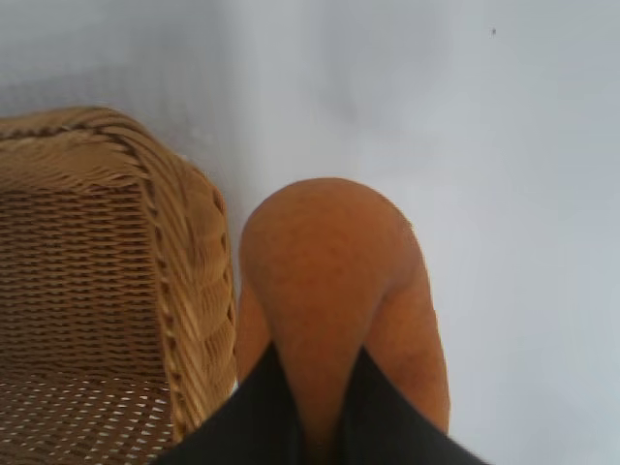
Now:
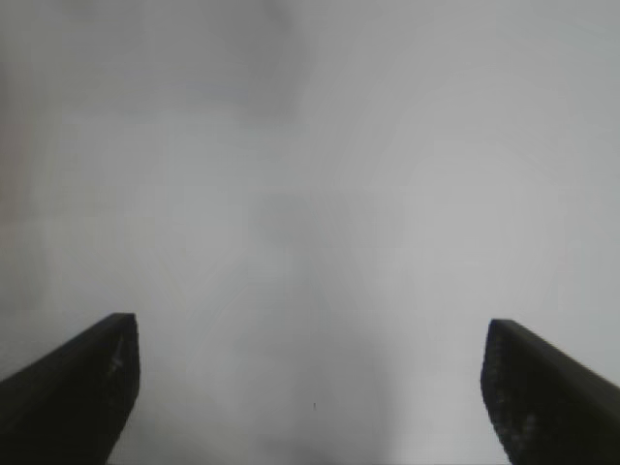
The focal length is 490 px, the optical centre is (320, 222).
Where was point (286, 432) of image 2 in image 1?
out of view
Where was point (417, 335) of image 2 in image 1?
out of view
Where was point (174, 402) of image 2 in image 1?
out of view
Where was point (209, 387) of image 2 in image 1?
out of view
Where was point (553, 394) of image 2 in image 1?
on the gripper
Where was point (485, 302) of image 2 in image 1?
out of view
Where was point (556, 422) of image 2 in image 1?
on the gripper
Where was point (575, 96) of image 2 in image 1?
out of view
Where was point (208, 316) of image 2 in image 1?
out of view
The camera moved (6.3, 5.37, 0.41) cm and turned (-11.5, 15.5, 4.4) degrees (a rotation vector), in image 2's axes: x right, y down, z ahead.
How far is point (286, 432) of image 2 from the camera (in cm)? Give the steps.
Same point in image 1: out of view, so can't triangulate
Depth by eye ≈ 32.3 cm
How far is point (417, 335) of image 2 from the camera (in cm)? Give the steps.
Same point in image 1: out of view, so can't triangulate
Depth by eye ≈ 29.9 cm
